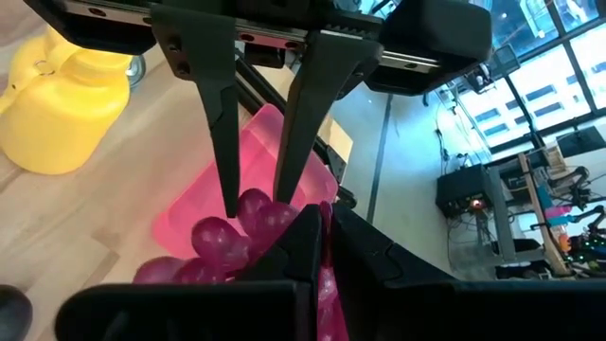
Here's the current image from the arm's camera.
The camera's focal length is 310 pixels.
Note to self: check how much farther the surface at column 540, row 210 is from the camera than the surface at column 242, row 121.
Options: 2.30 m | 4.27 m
2.30 m
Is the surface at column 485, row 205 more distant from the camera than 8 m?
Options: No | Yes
No
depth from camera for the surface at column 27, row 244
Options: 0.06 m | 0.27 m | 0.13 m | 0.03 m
0.27 m
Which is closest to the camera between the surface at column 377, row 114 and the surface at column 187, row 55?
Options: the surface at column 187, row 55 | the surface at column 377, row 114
the surface at column 187, row 55
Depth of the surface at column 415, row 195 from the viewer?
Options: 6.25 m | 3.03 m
3.03 m
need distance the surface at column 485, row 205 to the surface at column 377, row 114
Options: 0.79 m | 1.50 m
1.50 m
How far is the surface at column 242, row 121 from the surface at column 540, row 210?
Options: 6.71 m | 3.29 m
3.29 m
